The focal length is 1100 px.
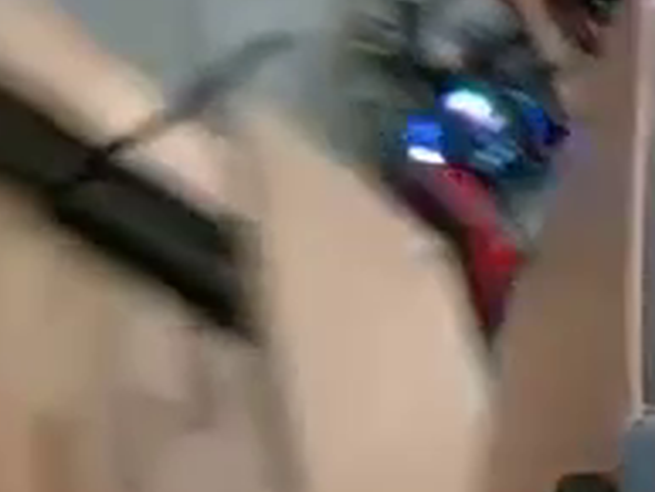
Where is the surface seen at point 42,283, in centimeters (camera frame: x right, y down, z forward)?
(-14.6, 2.1, 62.4)

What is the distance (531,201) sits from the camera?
3.575m

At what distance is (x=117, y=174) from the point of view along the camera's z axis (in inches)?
27.65

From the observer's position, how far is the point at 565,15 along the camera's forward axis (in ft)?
12.731

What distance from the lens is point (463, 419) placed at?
0.589 metres

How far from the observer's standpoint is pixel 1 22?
2.291 feet

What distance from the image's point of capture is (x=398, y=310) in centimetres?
60.1

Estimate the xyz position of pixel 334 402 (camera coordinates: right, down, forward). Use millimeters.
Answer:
(4, 68, 484)

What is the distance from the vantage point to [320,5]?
4024 millimetres

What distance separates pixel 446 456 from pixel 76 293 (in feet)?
0.753

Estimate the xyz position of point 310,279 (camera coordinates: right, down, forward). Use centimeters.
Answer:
(-0.6, 1.6, 52.8)

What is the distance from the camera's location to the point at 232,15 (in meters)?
3.346

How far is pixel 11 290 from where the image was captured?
60.0 centimetres
